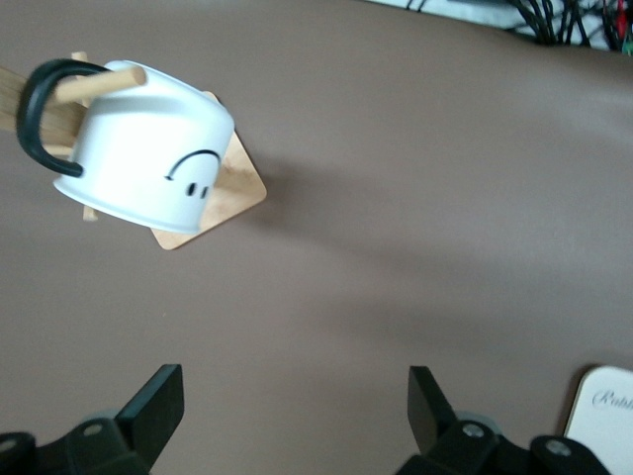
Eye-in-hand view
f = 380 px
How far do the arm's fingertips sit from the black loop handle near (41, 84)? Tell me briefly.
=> 192 millimeters in a straight line.
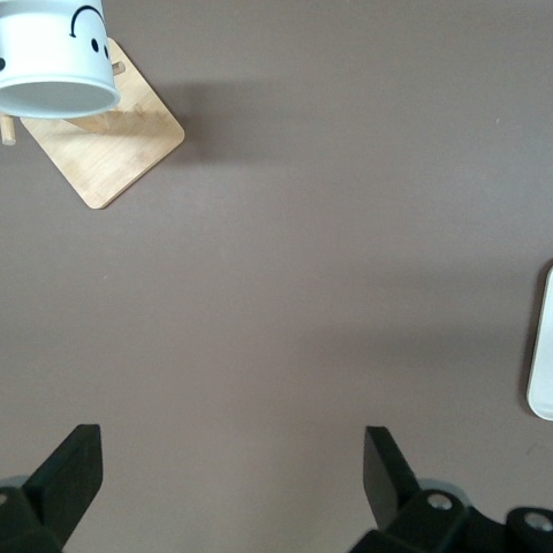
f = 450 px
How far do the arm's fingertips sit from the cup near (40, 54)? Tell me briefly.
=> 274 millimeters in a straight line.
